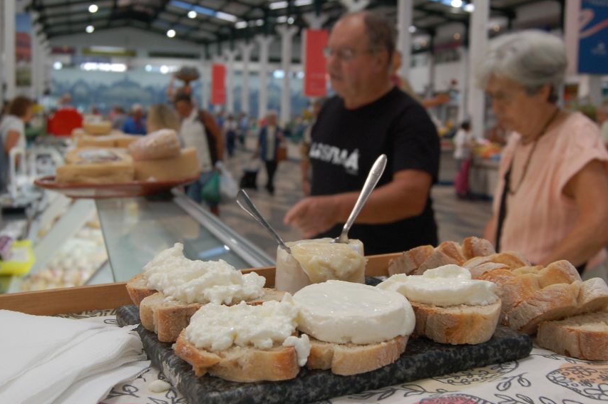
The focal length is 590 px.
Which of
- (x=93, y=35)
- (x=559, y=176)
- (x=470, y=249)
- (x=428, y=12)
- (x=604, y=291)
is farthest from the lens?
(x=93, y=35)

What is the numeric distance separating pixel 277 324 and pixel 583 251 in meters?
1.58

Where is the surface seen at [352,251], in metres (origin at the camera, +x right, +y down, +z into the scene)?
(0.09, 0.09, 1.09)

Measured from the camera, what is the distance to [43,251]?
3206mm

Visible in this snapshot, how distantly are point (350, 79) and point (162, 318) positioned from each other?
1968mm

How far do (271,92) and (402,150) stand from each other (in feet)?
136

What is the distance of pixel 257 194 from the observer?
41.9ft

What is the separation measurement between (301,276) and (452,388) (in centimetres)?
33

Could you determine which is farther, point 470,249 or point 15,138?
point 15,138

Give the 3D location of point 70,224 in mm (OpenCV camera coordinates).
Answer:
(-1258, 122, 3219)

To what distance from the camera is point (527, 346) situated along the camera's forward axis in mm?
964

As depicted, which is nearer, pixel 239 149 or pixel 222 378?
pixel 222 378

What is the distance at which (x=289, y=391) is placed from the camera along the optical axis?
785mm

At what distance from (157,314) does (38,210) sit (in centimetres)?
432

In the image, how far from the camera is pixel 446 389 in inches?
33.6

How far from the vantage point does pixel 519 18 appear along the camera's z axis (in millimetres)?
22310

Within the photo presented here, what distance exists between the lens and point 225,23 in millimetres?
33032

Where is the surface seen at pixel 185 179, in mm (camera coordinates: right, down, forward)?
(-612, -118, 3081)

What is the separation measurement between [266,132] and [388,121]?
11.1 m

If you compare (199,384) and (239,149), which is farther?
(239,149)

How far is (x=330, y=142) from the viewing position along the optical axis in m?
2.88

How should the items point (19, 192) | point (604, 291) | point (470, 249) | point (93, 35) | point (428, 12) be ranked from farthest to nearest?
1. point (93, 35)
2. point (428, 12)
3. point (19, 192)
4. point (470, 249)
5. point (604, 291)

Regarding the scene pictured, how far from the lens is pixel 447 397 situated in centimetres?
81
